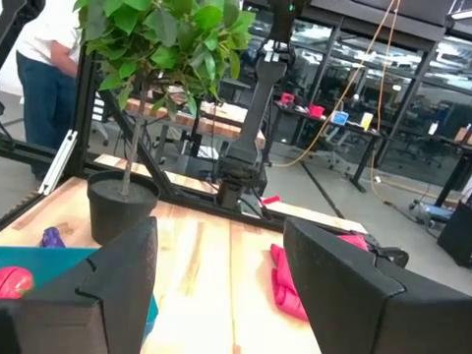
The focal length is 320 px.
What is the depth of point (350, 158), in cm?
472.5
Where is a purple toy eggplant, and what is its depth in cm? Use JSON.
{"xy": [55, 240], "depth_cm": 46.9}
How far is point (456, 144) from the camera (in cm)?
338.6
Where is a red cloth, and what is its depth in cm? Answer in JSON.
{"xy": [284, 291], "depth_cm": 51.3}
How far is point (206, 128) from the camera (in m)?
1.83
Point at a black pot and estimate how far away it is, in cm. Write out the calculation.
Position in the image: (116, 212)
Opposite edges: (91, 209), (155, 203)
Apparent size = √((155 − 91)² + (209 − 203)²) = 64 px
Real size ≈ 10.1 cm
Depth = focal length × real size / apparent size = 320 × 10.1 / 64 = 50.5 cm
